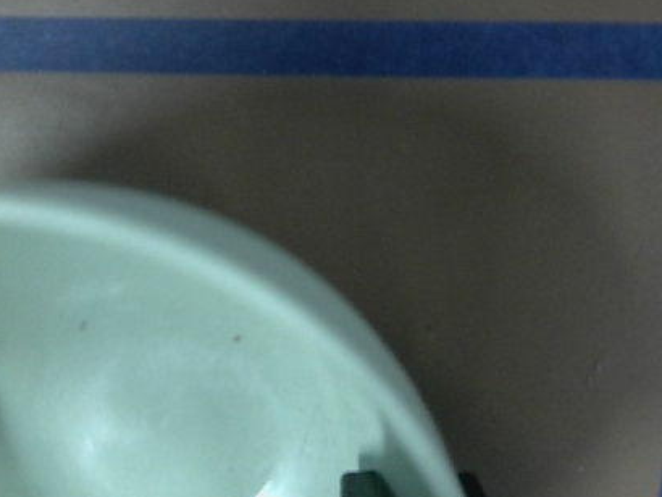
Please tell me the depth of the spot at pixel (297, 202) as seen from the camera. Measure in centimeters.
Its depth is about 14.9 centimeters.
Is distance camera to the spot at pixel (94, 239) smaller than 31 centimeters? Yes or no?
yes
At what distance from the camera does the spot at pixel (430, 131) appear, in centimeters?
Somewhere near 14.1 centimeters.
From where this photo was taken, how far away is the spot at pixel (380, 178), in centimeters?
It's about 14.6 centimeters away.
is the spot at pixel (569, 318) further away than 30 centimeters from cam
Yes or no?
no
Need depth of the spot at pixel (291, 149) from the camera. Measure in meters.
Somewhere near 0.146 meters.
